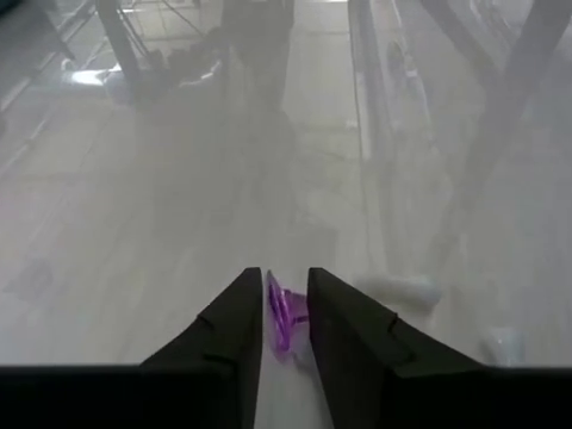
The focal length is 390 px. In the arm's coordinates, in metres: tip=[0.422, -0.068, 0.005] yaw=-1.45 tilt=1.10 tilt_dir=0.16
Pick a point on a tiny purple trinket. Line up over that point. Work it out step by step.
Tiny purple trinket: pixel (284, 321)
Going straight down, the gripper lands at: (286, 297)
Gap right in the picture ≈ -0.001 m
Gap up in the picture ≈ -0.007 m
Picture right, in the arm's axes = (cos(yaw), sin(yaw)) = (cos(-1.45), sin(-1.45)) = (0.121, -0.993)
Picture up, in the arm's axes = (-sin(yaw), cos(yaw)) = (0.993, 0.121)
Move = gap right × picture right + gap up × picture up = -0.001 × (0.121, -0.993) + (-0.007) × (0.993, 0.121) = (-0.007, 0.000) m
Target = tip + move = (0.422, -0.068) + (-0.007, 0.000) = (0.415, -0.068) m
Distance to move = √((-0.007)² + 0.000²) = 0.007 m
Already lined up (within 0.02 m)? 0.007 < 0.02, so yes
